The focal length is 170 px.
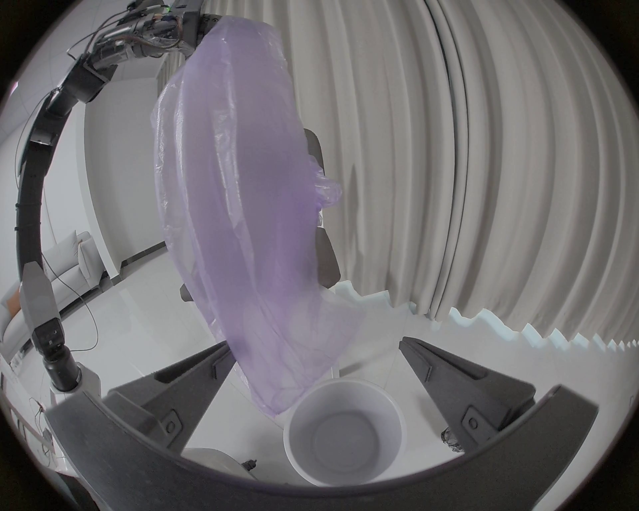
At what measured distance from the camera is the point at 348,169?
72.2 centimetres

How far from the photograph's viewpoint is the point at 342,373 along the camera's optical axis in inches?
21.38

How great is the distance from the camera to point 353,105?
51.5 centimetres

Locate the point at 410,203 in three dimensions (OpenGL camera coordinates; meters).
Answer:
(0.333, 0.191, -0.568)

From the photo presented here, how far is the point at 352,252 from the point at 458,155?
2.021 feet

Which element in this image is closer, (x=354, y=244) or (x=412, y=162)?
(x=412, y=162)

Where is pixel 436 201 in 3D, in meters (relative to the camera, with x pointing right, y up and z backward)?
(0.411, 0.190, -0.516)

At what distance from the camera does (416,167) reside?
1.702ft

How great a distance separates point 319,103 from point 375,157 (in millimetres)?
369

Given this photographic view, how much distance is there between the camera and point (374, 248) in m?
0.778

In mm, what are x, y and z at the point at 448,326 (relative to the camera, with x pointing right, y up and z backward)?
(590, -325, -634)

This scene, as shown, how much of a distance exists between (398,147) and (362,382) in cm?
75.7

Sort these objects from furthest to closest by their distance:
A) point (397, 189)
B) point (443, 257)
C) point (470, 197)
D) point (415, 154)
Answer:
point (397, 189), point (443, 257), point (415, 154), point (470, 197)

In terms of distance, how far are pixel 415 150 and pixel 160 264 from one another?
2556 millimetres

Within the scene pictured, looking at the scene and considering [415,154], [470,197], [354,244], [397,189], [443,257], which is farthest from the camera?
[354,244]

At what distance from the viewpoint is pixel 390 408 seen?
26.0 cm

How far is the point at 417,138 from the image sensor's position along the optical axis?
477mm

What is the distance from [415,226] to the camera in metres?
0.623

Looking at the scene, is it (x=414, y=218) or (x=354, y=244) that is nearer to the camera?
(x=414, y=218)

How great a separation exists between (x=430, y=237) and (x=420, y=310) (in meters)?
0.339

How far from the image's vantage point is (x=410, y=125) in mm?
444

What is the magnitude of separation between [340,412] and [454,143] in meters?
0.886

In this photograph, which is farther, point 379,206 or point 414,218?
point 379,206
